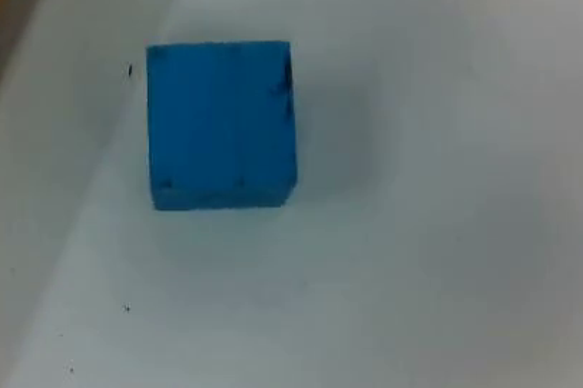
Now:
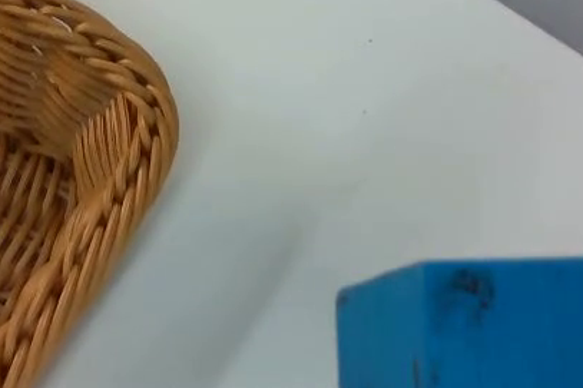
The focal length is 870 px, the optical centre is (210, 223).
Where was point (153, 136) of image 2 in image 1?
out of view
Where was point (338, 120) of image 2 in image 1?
out of view
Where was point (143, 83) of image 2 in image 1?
out of view
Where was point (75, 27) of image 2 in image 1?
out of view
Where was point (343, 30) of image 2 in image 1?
out of view
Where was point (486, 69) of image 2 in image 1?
out of view
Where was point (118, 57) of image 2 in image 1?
out of view
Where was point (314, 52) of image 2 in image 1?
out of view
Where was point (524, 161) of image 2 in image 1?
out of view
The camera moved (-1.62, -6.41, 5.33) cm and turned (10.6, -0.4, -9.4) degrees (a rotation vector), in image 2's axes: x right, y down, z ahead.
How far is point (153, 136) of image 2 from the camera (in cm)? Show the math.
In image 1: out of view, so can't triangulate
Depth ≈ 25.5 cm
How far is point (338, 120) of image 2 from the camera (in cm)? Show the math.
In image 1: out of view, so can't triangulate
Depth ≈ 33.3 cm
